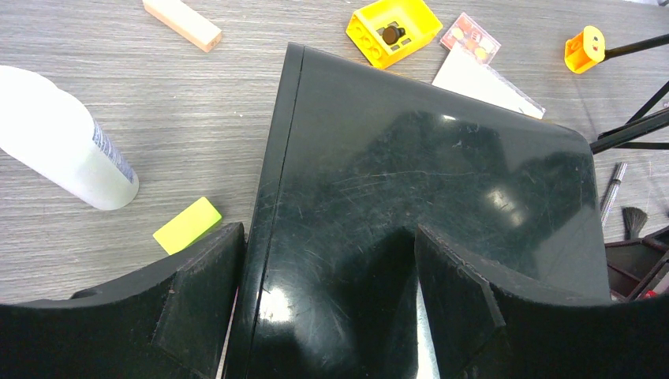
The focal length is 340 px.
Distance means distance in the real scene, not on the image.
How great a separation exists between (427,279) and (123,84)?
328 mm

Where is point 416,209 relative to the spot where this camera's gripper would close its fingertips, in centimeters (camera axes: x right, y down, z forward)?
(3.9, -1.0, 0.2)

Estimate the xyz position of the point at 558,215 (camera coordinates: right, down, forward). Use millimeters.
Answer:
(118, 12, 177)

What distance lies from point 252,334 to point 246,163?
232mm

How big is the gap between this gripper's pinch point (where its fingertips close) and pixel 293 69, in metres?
0.075

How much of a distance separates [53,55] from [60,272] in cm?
19.6

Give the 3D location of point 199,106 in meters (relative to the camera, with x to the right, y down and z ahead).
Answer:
(-0.132, -0.083, 0.332)

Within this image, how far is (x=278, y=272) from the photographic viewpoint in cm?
12.6

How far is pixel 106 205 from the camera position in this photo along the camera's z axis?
10.73 inches

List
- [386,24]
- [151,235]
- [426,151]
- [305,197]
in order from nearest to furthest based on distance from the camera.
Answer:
[305,197] → [426,151] → [151,235] → [386,24]

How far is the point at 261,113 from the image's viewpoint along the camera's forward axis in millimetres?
349

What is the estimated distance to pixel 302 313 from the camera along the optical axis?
0.126 metres

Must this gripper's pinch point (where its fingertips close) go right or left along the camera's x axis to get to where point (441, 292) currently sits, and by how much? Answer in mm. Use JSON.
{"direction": "right", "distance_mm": 38}

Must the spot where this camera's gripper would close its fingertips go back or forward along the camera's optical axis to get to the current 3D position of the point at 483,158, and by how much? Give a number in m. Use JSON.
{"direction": "forward", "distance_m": 0.021}

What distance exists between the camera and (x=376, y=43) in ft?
1.259

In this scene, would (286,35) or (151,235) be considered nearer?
(151,235)

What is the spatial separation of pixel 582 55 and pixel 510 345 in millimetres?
579

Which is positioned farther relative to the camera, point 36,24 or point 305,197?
point 36,24

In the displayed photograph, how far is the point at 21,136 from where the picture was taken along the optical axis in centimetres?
16.6

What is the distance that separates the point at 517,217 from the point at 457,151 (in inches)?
1.74

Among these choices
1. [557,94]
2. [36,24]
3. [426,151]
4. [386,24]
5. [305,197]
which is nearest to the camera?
[305,197]

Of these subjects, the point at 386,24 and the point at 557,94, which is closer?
the point at 386,24

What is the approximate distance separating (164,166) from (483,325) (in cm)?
30.0

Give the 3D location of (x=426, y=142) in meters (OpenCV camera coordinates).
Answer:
(0.044, -0.023, 0.162)

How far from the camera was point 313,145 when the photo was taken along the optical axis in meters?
0.145

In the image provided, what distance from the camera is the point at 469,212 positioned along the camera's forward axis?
0.160m

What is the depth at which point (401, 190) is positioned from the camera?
152mm
